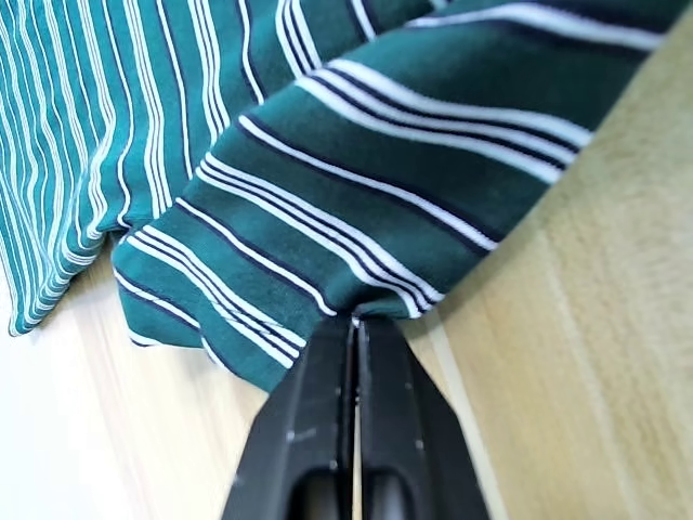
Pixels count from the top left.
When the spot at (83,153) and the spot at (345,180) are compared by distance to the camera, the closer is the spot at (345,180).
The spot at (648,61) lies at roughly 0.07 metres from the camera.
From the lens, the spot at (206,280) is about 0.12 metres away.
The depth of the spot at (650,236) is 0.08 metres.
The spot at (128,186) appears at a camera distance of 0.15 metres.
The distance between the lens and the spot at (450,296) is 0.10 metres.
